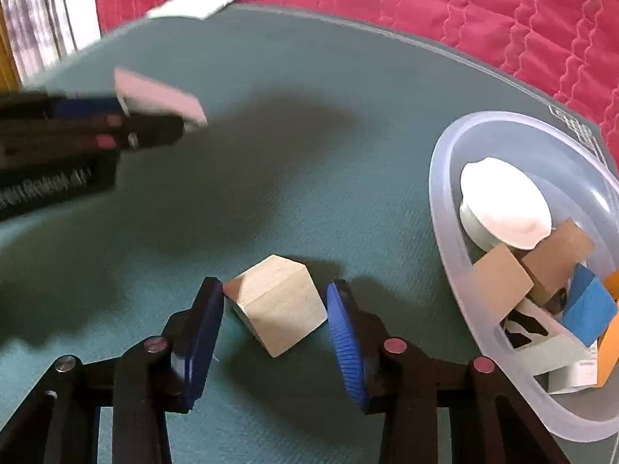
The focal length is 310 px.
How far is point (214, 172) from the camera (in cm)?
18.5
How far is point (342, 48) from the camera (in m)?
0.312
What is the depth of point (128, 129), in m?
0.123
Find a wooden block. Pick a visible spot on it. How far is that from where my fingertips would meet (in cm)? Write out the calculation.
Where the fingertips would meet: pixel (275, 290), depth ≈ 12.9 cm
Wooden block: pixel (276, 299), depth ≈ 11.3 cm
Forward = object depth − fingertip depth = 11.3 − 12.9 = -1.6 cm
Right of the fingertips ≈ 0.0 cm
Down from the fingertips ≈ -0.1 cm
Total distance = √(forward² + right² + down²) = √((-1.6)² + 0.0² + (-0.1)²) = 1.6 cm
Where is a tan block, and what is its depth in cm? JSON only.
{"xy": [504, 283], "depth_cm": 10.8}
